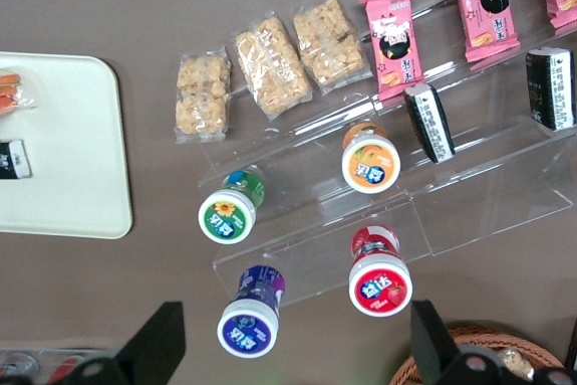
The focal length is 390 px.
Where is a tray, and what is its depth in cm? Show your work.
Pixel: (76, 193)
Opposite edges: (66, 55), (66, 235)
Apparent size = 235 - 55 = 180 px
Real size ≈ 26.9 cm
Depth = focal length · real size / apparent size = 390 · 26.9 / 180 = 58.3 cm
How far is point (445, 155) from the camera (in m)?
0.388
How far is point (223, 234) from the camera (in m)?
0.391
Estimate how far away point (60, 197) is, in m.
0.572
